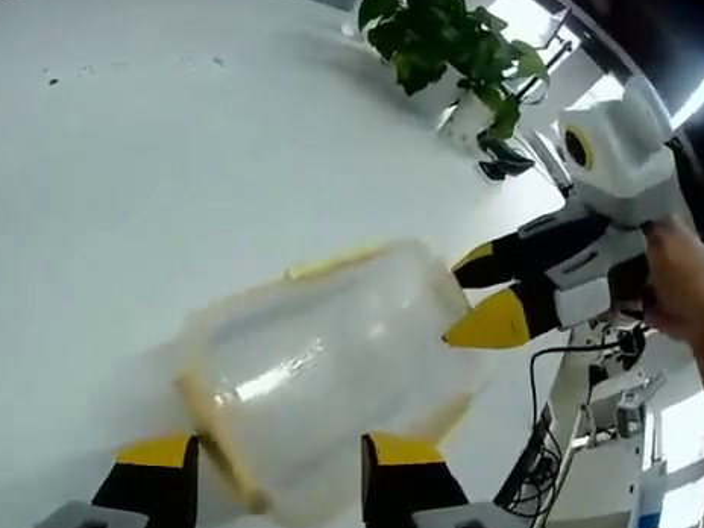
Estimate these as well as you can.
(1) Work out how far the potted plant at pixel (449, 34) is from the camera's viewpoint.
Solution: ~40.9 cm
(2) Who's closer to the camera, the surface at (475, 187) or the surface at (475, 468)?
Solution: The surface at (475, 468)
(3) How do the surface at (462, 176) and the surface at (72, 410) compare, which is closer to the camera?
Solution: The surface at (72, 410)
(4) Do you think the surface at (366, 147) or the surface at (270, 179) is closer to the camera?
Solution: The surface at (270, 179)
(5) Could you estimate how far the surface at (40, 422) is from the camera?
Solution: ~9.3 cm
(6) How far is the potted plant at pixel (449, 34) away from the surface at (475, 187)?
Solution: ~26.5 cm
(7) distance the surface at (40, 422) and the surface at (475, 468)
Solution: ~34.5 cm
